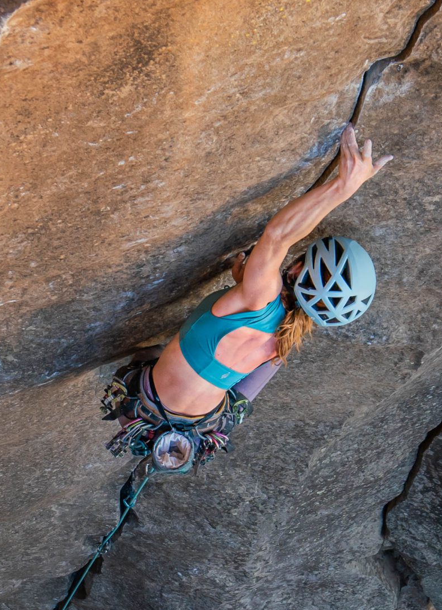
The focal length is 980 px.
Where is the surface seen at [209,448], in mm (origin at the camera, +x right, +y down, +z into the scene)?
(-43, 539, 3624)

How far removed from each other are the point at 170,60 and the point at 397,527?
3412 millimetres

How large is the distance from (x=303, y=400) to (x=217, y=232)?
3.48ft

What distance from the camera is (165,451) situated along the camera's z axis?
11.5 ft

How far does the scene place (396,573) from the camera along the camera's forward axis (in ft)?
18.0

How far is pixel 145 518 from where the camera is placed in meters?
4.57

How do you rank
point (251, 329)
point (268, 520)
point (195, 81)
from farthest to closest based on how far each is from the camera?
point (268, 520), point (251, 329), point (195, 81)

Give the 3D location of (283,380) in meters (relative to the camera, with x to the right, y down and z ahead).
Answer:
(0.25, 0.30, 3.86)

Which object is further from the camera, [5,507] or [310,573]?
[310,573]

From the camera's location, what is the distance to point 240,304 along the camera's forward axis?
312 centimetres

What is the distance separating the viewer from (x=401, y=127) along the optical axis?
3067 millimetres

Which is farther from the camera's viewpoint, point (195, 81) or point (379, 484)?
point (379, 484)

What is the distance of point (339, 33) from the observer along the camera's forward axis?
271 centimetres

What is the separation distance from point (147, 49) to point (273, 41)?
14.1 inches

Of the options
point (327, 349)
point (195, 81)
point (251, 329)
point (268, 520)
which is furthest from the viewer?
point (268, 520)

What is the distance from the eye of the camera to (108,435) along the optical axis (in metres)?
4.06

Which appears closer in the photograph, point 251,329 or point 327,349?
point 251,329

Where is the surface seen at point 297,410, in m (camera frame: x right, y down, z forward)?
(0.31, 0.44, 4.02)

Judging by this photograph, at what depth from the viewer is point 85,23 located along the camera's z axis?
2315 mm

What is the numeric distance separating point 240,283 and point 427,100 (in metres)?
0.77

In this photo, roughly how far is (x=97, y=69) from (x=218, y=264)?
1076mm

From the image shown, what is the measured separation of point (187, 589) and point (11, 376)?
1996 millimetres

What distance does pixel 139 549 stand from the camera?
188 inches
